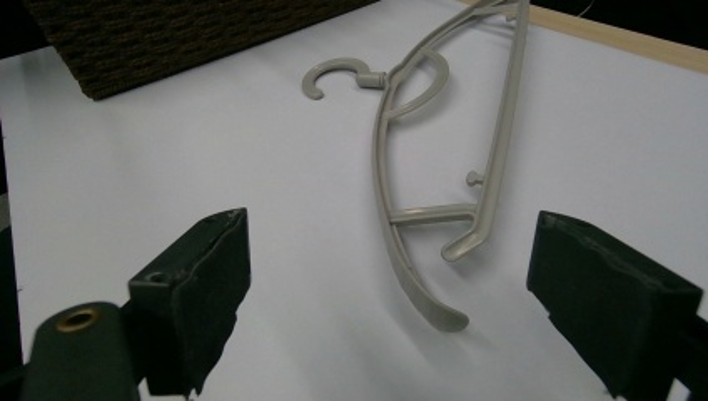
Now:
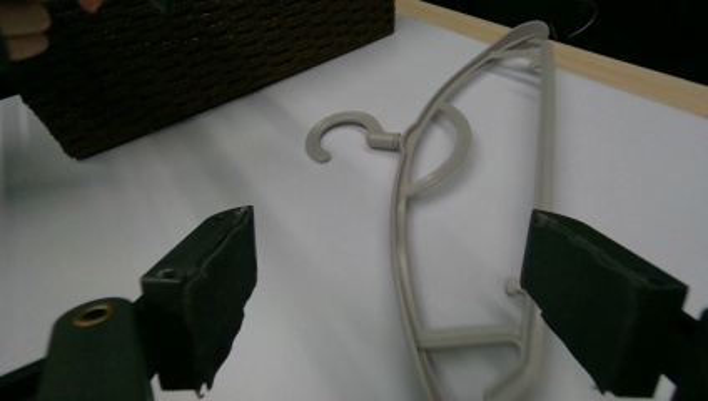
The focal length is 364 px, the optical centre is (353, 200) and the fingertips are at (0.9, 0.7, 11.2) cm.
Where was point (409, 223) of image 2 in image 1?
[390, 141]
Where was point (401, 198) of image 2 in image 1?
[383, 121]
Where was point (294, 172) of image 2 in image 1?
[290, 109]
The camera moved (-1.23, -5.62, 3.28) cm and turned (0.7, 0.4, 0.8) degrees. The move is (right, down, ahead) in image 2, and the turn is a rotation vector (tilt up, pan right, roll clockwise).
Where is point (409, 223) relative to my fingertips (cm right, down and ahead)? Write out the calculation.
Match in image 1: (390, 141)
Lens distortion: small
With the camera's turn undone = (390, 141) rotated by (-0.7, -0.4, -0.8) degrees = (387, 145)
Shift in y = 145 - 223 = -78 px
Pixels from centre = 145 - 200 = -55 px
Depth = (focal length · move down - pixels from centre · move ahead) / shift = (364 · (-5.62) - (-55) · 3.28) / (-78) = (-2045.68 - (-180.4)) / (-78) = -1865.28 / (-78) = 23.9 cm
Right of the camera = (x - centre x) · depth / focal length = (409 - 353) · 23.9 / 364 = 3.7 cm
Down from the camera = (y - centre y) · depth / focal length = (223 - 200) · 23.9 / 364 = 1.5 cm
Offset = (right, down, depth) - fingertips = (3.7, 1.5, 23.9) - (0.9, 0.7, 11.2) = (2.8, 0.8, 12.7) cm
Between the fingers? no
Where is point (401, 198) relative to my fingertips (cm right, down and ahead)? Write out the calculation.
Match in image 1: (383, 121)
Lens distortion: small
With the camera's turn undone = (383, 121) rotated by (-0.7, -0.4, -0.8) degrees = (379, 125)
Shift in y = 125 - 198 = -73 px
Pixels from centre = 125 - 200 = -75 px
Depth = (focal length · move down - pixels from centre · move ahead) / shift = (364 · (-5.62) - (-75) · 3.28) / (-73) = (-2045.68 - (-246)) / (-73) = -1799.68 / (-73) = 24.7 cm
Right of the camera = (x - centre x) · depth / focal length = (401 - 353) · 24.7 / 364 = 3.3 cm
Down from the camera = (y - centre y) · depth / focal length = (198 - 200) · 24.7 / 364 = -0.1 cm
Offset = (right, down, depth) - fingertips = (3.3, -0.1, 24.7) - (0.9, 0.7, 11.2) = (2.4, -0.8, 13.5) cm
Between the fingers? no
